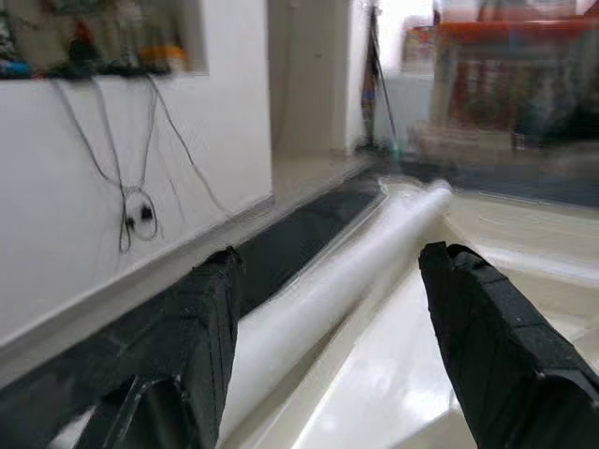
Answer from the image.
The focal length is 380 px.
> Compute the depth difference, the spot at pixel (526, 241) minus the spot at pixel (199, 295). A rough figure will do. Use a full sentence.
The depth offset of the spot at pixel (526, 241) relative to the spot at pixel (199, 295) is 243 mm.
> Which would the camera see as farther away: the spot at pixel (570, 260) or the spot at pixel (558, 98)? Use a full sentence.
From the camera's viewpoint, the farther of the spot at pixel (570, 260) and the spot at pixel (558, 98) is the spot at pixel (558, 98).
> Say the depth of the spot at pixel (453, 213). A rough figure will do. Use a full sentence.
The camera depth at the spot at pixel (453, 213) is 352 mm.
